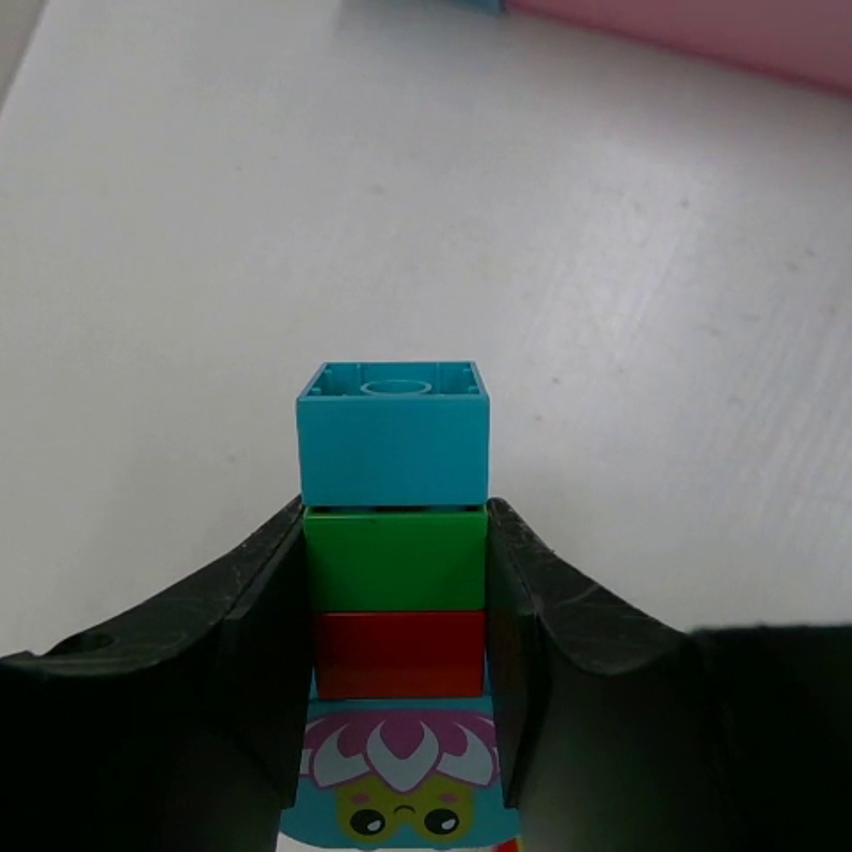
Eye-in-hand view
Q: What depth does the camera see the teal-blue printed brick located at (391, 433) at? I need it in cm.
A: About 12.1 cm.
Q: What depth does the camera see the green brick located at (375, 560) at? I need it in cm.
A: About 12.5 cm.
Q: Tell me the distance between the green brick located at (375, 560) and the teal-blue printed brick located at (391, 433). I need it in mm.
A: Best guess: 23 mm.
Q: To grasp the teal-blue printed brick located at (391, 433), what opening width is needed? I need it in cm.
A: 3.3 cm wide.
